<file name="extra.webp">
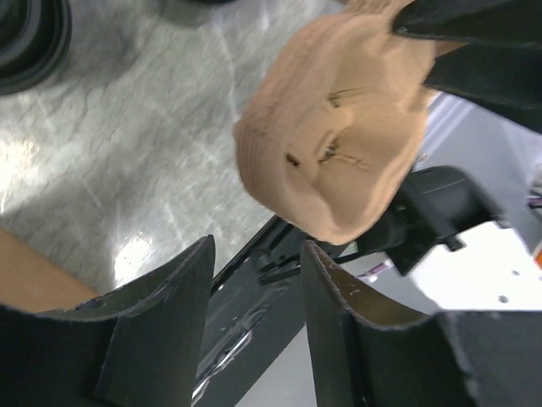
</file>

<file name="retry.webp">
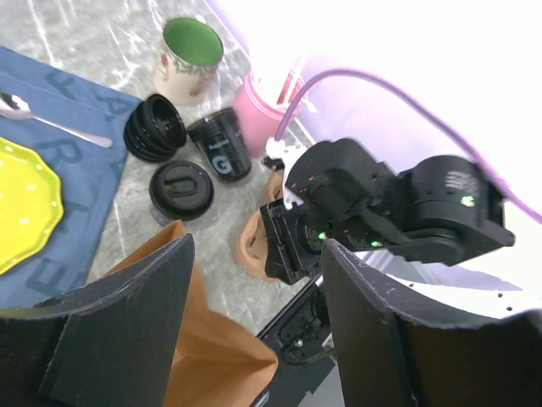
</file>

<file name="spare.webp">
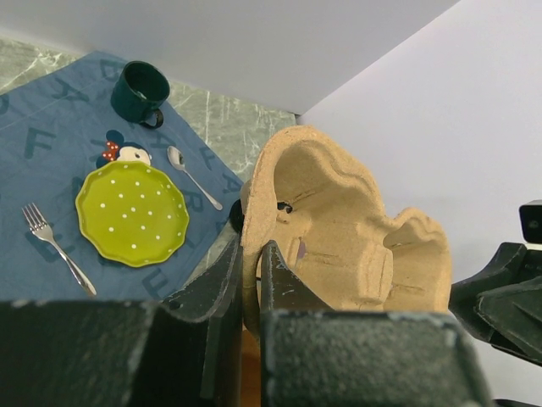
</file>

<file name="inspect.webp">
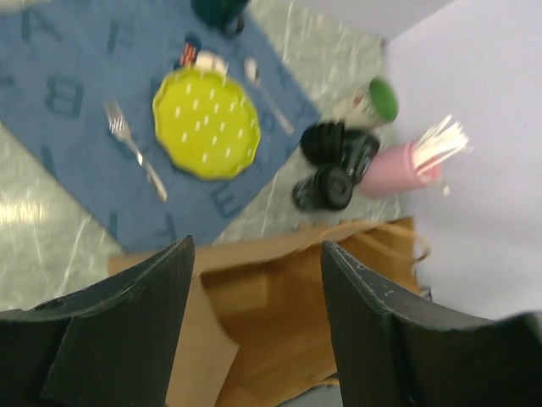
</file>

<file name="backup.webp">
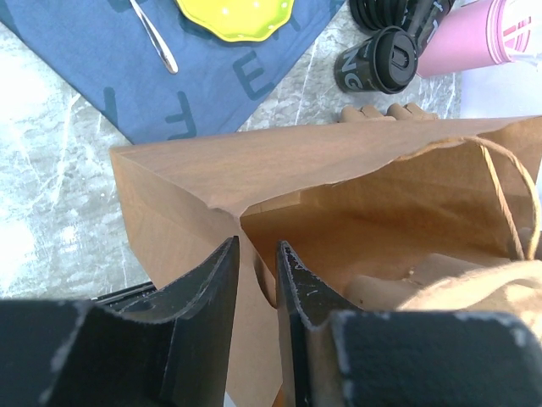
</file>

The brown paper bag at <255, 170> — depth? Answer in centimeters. approx. 20.2 centimetres
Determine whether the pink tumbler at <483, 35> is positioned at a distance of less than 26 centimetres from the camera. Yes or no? no
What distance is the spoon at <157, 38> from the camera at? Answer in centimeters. approx. 37.1 centimetres
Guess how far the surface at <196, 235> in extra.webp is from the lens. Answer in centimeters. approx. 31.7 centimetres
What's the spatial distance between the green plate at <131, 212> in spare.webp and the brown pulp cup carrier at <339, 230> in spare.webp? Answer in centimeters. approx. 48.3 centimetres
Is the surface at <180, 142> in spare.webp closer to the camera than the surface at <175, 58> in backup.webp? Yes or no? no
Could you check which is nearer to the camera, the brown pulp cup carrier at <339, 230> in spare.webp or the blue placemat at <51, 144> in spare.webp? the brown pulp cup carrier
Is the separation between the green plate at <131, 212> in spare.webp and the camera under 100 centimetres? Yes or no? yes
